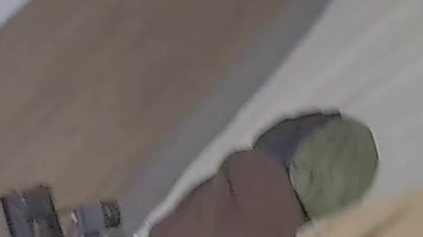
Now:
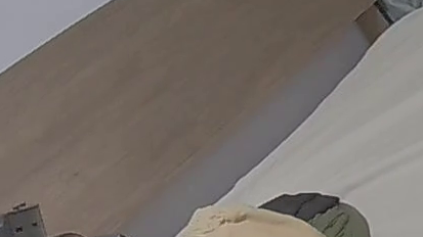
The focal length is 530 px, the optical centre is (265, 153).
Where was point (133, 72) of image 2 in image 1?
[118, 18]
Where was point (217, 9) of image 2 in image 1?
out of view
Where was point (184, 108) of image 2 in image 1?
[175, 48]
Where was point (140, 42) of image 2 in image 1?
out of view
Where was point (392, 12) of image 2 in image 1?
out of view
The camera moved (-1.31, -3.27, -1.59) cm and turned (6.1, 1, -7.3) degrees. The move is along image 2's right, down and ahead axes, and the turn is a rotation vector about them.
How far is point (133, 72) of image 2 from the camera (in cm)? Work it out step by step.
Match in image 1: (118, 18)
Lens distortion: too large to triangulate
Estimated depth: about 113.6 cm
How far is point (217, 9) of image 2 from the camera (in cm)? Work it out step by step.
Match in image 1: out of view, so can't triangulate
Estimated depth: about 126.3 cm
